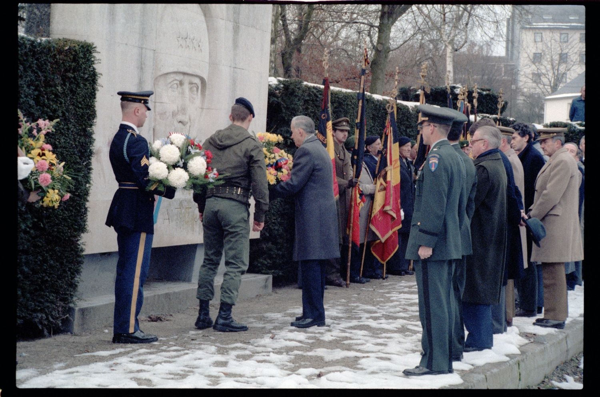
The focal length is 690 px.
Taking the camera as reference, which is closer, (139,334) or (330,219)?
(139,334)

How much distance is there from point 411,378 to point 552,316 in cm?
319

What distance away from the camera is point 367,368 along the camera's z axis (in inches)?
211

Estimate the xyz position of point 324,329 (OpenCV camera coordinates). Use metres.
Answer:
(0.24, 1.30, 6.89)

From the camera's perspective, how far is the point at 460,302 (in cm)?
577

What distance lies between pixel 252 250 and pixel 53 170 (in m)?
4.64

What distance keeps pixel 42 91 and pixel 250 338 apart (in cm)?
285

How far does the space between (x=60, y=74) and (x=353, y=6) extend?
1820 cm

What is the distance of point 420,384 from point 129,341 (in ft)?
8.45

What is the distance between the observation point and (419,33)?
2677cm

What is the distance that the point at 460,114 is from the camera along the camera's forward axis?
560cm

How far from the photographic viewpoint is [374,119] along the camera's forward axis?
39.8 ft

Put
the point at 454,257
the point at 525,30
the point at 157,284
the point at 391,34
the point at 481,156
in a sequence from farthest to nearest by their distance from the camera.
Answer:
the point at 525,30
the point at 391,34
the point at 157,284
the point at 481,156
the point at 454,257

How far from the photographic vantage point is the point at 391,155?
33.4 ft

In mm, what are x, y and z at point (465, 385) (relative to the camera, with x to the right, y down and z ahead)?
(1196, 1355, 5016)

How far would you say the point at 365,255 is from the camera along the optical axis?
34.9 ft

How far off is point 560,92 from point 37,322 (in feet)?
125

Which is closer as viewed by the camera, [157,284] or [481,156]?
[481,156]

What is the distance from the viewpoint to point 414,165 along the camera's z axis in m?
11.3

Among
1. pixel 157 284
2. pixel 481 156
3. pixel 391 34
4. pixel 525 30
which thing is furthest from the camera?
pixel 525 30

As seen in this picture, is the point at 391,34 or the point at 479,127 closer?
the point at 479,127

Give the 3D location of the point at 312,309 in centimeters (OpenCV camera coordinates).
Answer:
(12, 113, 700)

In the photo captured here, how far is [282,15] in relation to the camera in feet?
65.9
